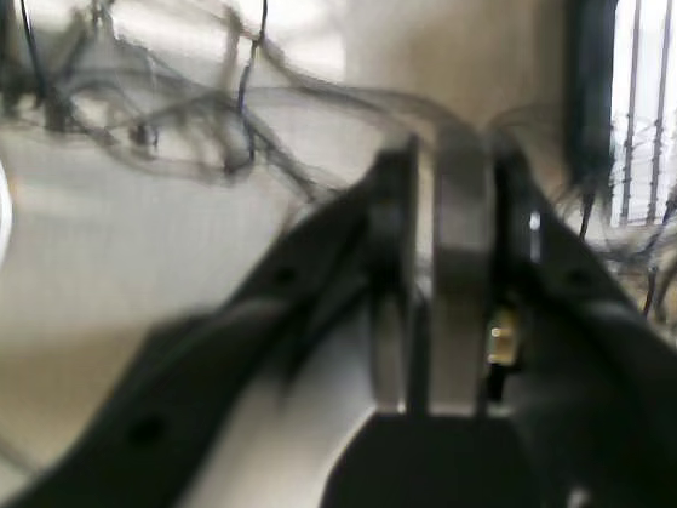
Operator: Is the surface at (141, 429) less than 4 cm out from the lens? Answer yes or no.
Robot: no
Operator: Report the depth value at the surface at (619, 381). Report lengths in centimeters.
Robot: about 6.7 cm
Operator: What's the camera depth reading for the surface at (581, 398) (centimeters)?
Robot: about 7.7 cm
